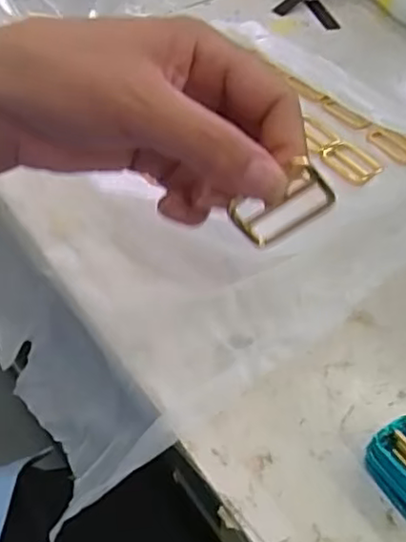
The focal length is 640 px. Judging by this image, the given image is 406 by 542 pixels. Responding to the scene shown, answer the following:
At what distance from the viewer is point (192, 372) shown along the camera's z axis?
36.5 cm

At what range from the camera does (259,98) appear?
0.942 ft

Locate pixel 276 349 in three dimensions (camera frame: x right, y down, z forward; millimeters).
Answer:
(43, 46, 372)

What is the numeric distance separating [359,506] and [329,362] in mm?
86

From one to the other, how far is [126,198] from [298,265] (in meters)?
0.130

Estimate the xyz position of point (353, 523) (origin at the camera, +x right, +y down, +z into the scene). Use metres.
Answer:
(0.076, 0.128, 0.323)

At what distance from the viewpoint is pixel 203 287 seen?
0.407 metres

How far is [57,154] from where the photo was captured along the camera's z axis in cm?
29.1

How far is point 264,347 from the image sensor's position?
0.373 m

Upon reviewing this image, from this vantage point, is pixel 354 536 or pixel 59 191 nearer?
pixel 354 536

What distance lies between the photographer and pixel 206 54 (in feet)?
0.922

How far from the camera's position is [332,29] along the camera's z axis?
0.651 m

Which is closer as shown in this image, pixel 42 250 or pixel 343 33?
pixel 42 250

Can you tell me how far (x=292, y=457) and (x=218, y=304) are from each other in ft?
0.336

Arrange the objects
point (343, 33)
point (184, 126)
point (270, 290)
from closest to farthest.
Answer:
point (184, 126) → point (270, 290) → point (343, 33)

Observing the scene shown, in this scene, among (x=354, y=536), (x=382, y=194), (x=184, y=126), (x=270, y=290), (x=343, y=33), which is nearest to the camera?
(x=184, y=126)

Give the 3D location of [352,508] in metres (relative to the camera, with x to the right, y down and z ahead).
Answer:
(0.077, 0.122, 0.329)

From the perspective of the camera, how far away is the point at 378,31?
0.648m

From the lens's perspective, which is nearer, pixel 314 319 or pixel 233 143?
pixel 233 143

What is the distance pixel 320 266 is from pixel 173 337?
108 mm

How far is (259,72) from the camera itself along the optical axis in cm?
28.3

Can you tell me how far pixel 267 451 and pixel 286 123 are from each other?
0.172 m
